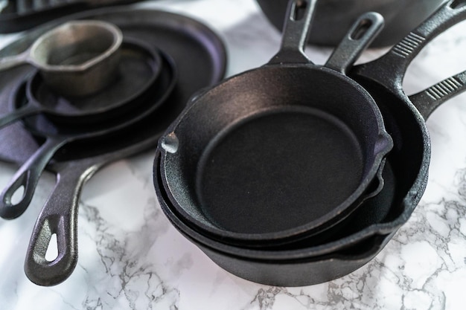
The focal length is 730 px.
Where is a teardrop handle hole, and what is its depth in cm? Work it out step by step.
Position in the image: (52, 249)
Opposite edges: (50, 261), (54, 233)
Size in the image = √((54 - 50)² + (261 - 233)²) = 28 px
Actual size ≈ 2.1 cm
Distance from the camera = focal length × actual size / size in the image = 730 × 2.1 / 28 = 54.8 cm
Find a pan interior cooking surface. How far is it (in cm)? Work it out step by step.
Position in the image: (273, 153)
Opposite edges: (166, 182), (380, 117)
Size in the image = √((380 - 166)² + (182 - 117)²) = 224 px
Actual size ≈ 17.1 cm
Distance from the camera = focal length × actual size / size in the image = 730 × 17.1 / 224 = 55.7 cm
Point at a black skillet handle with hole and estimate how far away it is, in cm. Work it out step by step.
Position in the image: (57, 225)
Opposite edges: (41, 285), (78, 163)
Size in the image = √((78 - 41)² + (285 - 163)²) = 127 px
Actual size ≈ 9.4 cm
Distance from the camera = focal length × actual size / size in the image = 730 × 9.4 / 127 = 54.0 cm
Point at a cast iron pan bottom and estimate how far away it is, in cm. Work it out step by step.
Position in the image: (272, 176)
Opposite edges: (198, 195), (359, 145)
Size in the image = √((359 - 198)² + (195 - 145)²) = 169 px
Actual size ≈ 12.7 cm
Distance from the camera = focal length × actual size / size in the image = 730 × 12.7 / 169 = 54.9 cm
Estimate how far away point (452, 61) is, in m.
0.651
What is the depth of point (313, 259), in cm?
45.7
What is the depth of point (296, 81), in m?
0.582
